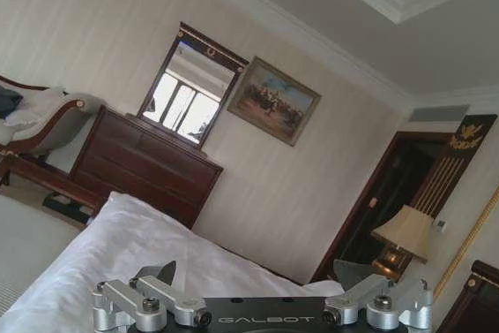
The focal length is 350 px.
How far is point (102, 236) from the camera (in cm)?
113.4
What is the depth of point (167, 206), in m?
3.069
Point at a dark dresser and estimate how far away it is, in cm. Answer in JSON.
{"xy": [130, 156], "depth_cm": 294.4}
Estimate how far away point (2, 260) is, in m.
1.024
